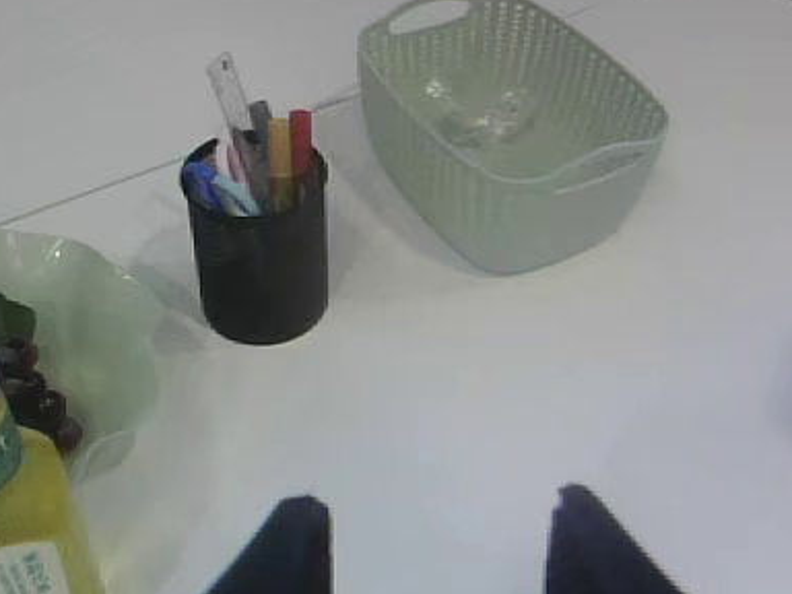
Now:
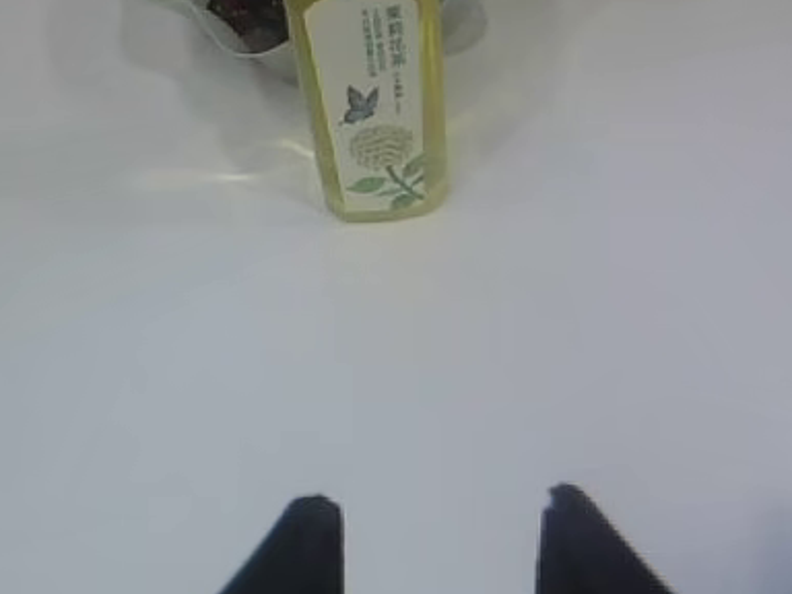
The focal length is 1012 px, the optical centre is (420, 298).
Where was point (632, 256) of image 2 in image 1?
out of view
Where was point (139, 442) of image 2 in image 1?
out of view
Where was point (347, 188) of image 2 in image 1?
out of view
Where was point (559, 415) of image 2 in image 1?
out of view
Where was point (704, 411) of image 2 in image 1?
out of view
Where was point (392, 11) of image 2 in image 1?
[29, 557]
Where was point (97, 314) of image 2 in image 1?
out of view
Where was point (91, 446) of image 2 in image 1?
out of view
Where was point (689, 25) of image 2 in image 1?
[330, 401]
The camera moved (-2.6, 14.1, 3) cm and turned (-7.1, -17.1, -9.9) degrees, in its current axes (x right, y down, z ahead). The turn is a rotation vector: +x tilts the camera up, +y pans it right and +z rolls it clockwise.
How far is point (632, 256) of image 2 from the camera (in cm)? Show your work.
In image 1: out of view, so can't triangulate
Depth ≈ 45.5 cm
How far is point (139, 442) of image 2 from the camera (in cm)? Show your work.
In image 1: out of view, so can't triangulate
Depth ≈ 41.3 cm
